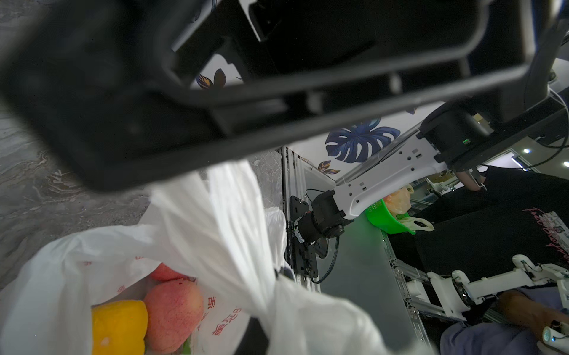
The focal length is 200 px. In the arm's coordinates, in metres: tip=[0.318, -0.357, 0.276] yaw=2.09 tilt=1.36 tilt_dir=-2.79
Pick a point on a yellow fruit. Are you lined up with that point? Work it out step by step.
Yellow fruit: at (121, 317)
Where the gripper would land if lowered vertically: (152, 347)
Error right in the picture ≈ -0.043 m
Error up in the picture ≈ 0.015 m
Picture right, in the arm's axes = (cos(yaw), sin(yaw)) = (cos(2.09), sin(2.09)) = (-0.496, 0.868)
Picture up, in the arm's axes = (-sin(yaw), cos(yaw)) = (-0.868, -0.496)
Move = error right * picture right + error up * picture up = -0.043 * (-0.496, 0.868) + 0.015 * (-0.868, -0.496) = (0.008, -0.045) m
Target = tip + move = (0.318, -0.357) + (0.008, -0.045) = (0.326, -0.402) m
Distance to move = sqrt(0.008^2 + (-0.045)^2) = 0.046 m
Lined up (within 0.02 m)? 0.046 >= 0.02, so no
